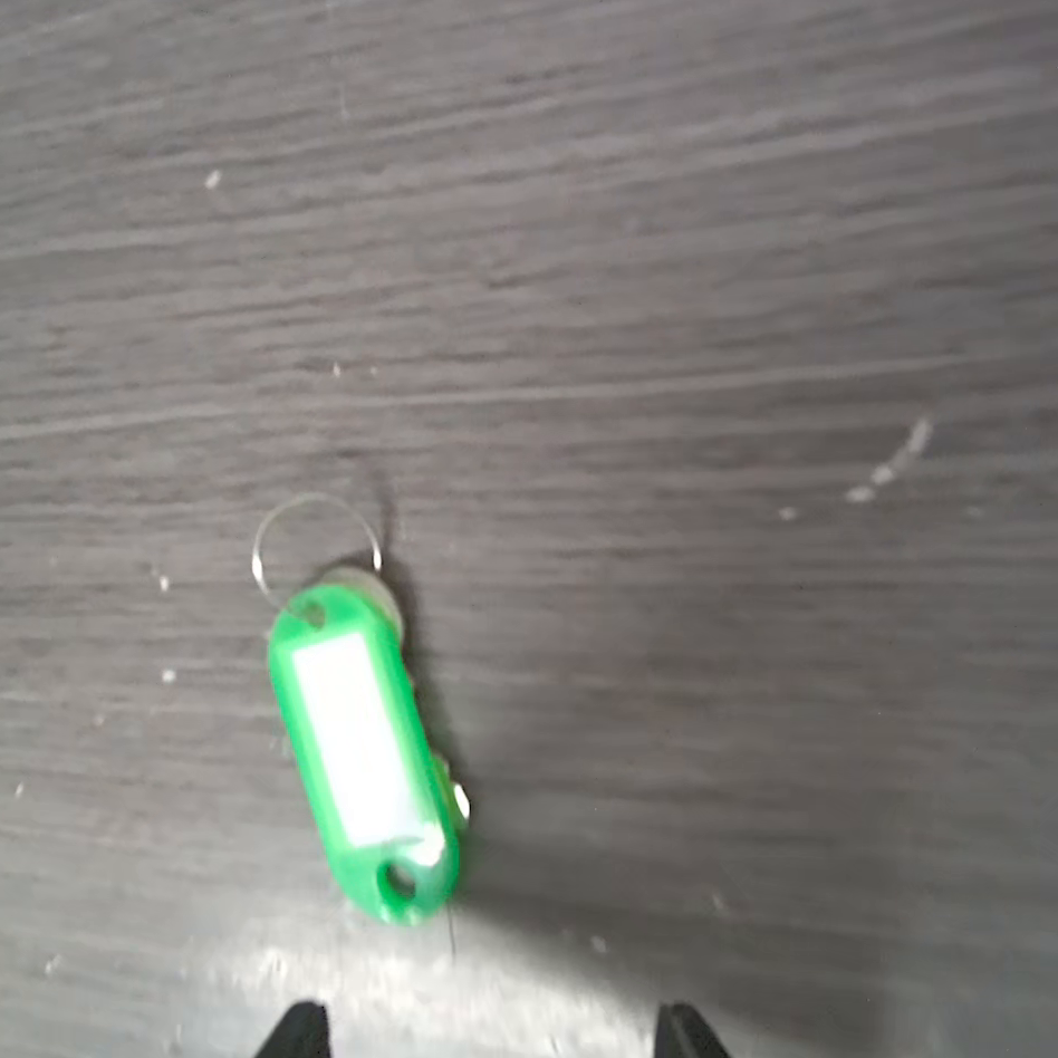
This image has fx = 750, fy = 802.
Operator: Longest side of the small oblong green plastic tag — how long, in metres? Just the number.
Robot: 0.049
